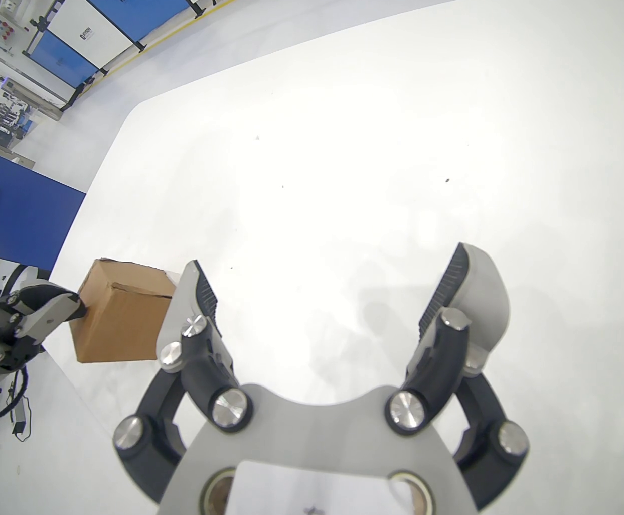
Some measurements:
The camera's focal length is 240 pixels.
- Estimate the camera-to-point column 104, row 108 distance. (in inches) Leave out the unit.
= 125.0
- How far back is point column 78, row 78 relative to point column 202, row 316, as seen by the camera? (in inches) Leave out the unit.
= 153.3
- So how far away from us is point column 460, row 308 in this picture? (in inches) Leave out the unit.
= 3.2
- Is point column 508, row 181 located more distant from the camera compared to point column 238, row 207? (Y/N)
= N
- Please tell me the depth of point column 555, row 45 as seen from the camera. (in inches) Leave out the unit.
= 7.2
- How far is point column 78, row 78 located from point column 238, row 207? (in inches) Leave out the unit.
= 256.1
